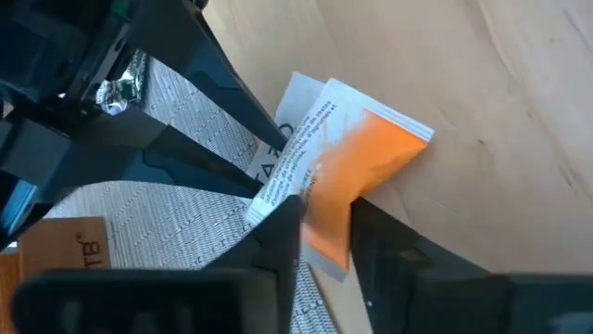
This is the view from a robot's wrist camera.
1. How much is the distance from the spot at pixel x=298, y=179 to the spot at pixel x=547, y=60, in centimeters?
~8.8 centimeters
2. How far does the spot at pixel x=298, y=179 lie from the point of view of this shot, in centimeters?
~11.8 centimeters
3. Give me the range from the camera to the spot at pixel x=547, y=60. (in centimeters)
~8.9 centimeters
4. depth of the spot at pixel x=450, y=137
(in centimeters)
~10.2 centimeters
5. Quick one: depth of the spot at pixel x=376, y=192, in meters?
~0.115 meters
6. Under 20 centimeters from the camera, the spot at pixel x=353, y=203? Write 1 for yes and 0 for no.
1
